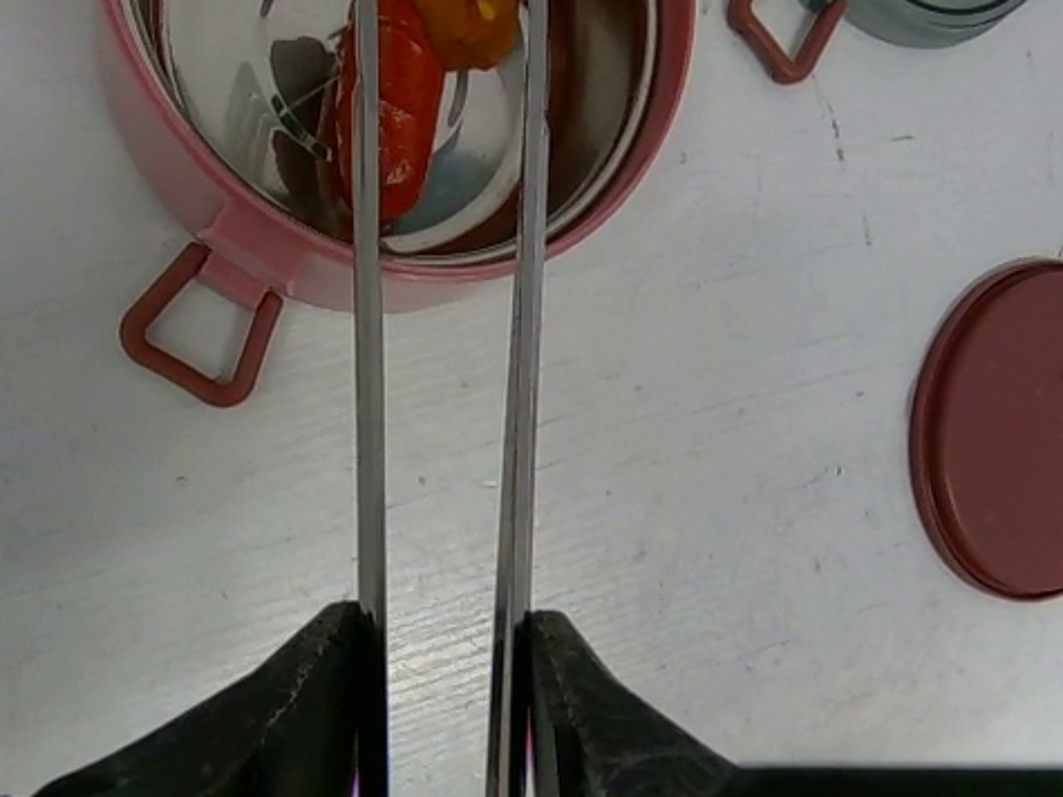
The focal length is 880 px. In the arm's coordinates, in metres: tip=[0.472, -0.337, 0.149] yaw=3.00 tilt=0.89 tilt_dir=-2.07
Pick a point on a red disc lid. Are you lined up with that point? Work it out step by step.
Red disc lid: pixel (1039, 408)
Where the gripper would land if lowered straight down: (297, 559)
Offset right in the image: about 0.300 m
Offset up in the image: about 0.053 m
Image right, in the arm's axes = (cos(yaw), sin(yaw)) = (cos(3.00), sin(3.00)) = (-0.990, 0.141)
Image up, in the arm's axes = (-sin(yaw), cos(yaw)) = (-0.141, -0.990)
Move = offset right * image right + offset up * image up = 0.300 * (-0.990, 0.141) + 0.053 * (-0.141, -0.990) = (-0.304, -0.010) m
Goal = tip + move = (0.472, -0.337) + (-0.304, -0.010) = (0.168, -0.347) m
Distance to move = sqrt((-0.304)^2 + (-0.010)^2) = 0.304 m
Lined up (within 0.02 m)? 0.304 >= 0.02, so no
